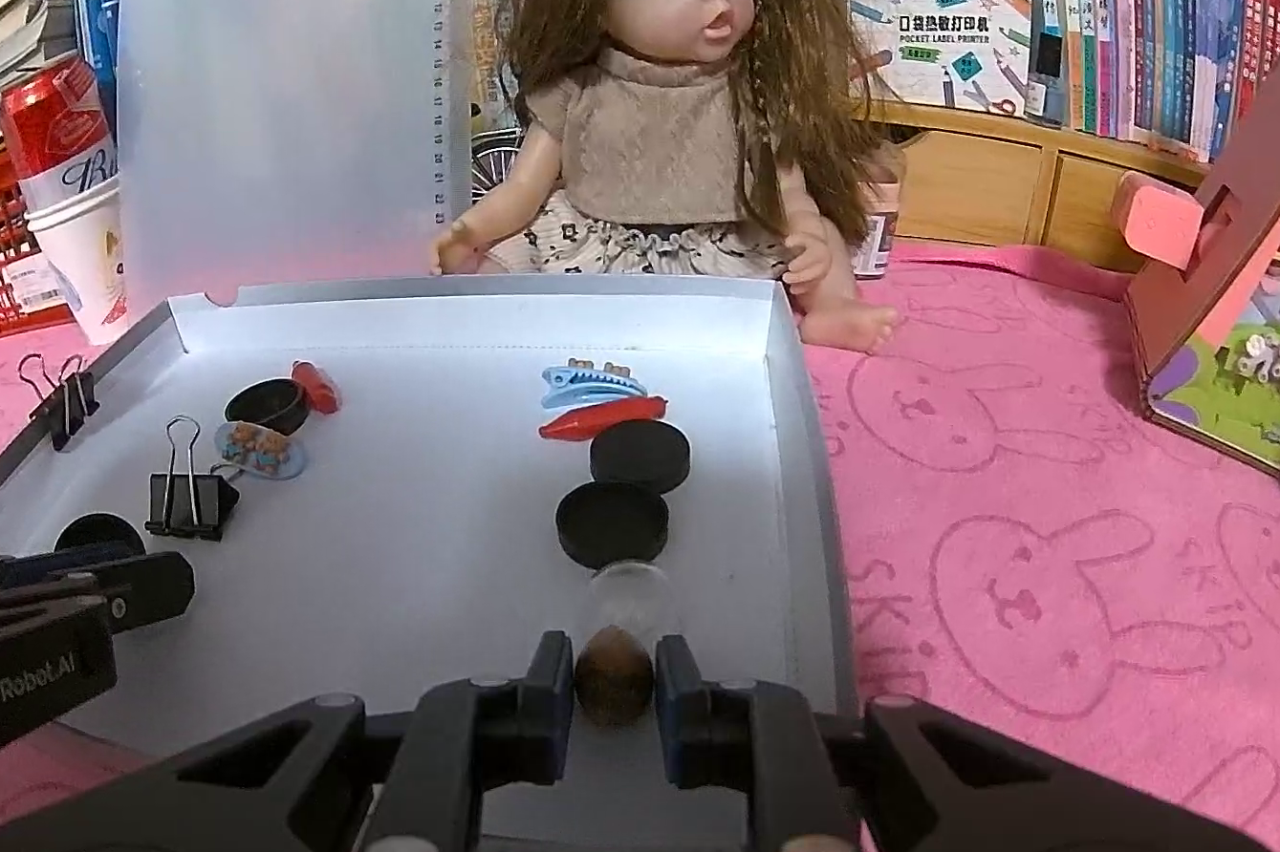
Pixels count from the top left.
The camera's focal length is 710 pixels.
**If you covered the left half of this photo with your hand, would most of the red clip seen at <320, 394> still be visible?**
No

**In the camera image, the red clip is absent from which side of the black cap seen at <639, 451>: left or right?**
Right

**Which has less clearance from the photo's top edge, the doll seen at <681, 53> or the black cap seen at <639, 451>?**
The doll

